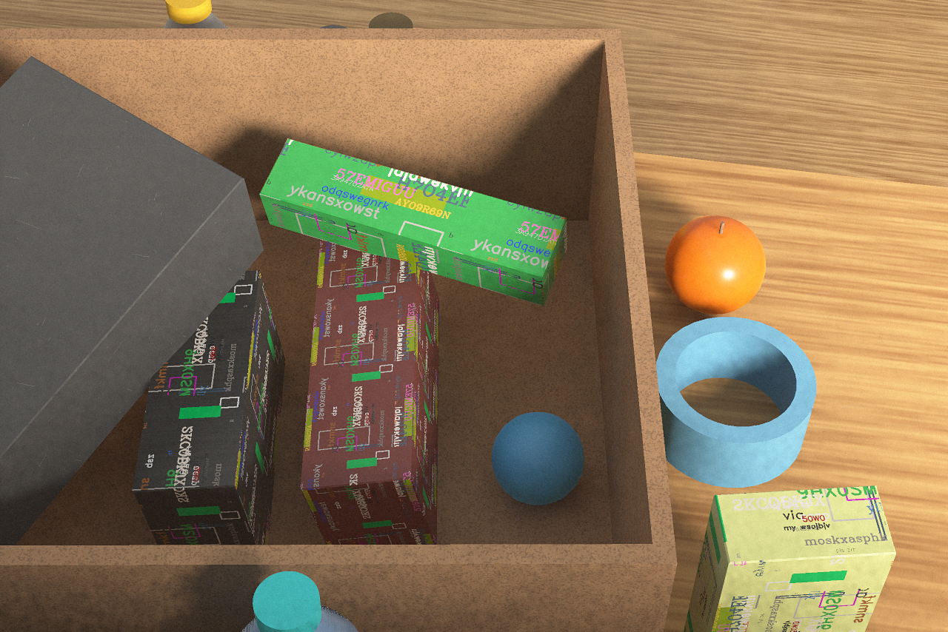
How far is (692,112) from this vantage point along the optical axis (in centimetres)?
252.7

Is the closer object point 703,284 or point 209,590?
point 209,590

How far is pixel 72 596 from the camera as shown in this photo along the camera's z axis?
2.468 feet

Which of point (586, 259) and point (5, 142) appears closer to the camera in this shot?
point (5, 142)

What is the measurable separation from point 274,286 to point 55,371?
0.267 metres

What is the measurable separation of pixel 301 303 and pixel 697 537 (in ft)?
1.040

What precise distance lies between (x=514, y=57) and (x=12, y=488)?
415 mm

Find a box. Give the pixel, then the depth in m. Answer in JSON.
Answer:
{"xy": [215, 428], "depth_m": 0.874}

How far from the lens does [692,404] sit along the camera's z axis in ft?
3.304

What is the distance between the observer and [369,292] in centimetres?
95.7

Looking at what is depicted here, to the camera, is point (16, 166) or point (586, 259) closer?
point (16, 166)

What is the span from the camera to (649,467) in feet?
2.520

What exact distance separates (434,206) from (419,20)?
1788 millimetres

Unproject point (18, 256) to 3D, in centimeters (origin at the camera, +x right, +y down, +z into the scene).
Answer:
(-25.4, -3.3, 85.5)

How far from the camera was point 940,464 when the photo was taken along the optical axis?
977 millimetres

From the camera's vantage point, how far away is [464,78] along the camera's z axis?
3.309 feet

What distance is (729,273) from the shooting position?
101.2cm

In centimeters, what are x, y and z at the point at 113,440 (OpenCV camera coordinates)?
(-23.1, 8.0, 98.2)
